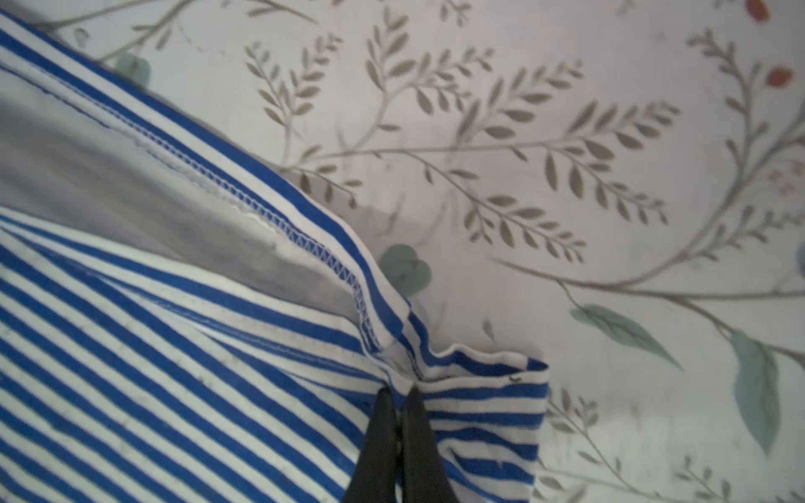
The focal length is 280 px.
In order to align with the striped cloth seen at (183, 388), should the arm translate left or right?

Left.

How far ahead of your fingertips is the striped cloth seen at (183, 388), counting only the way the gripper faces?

0.8 cm.

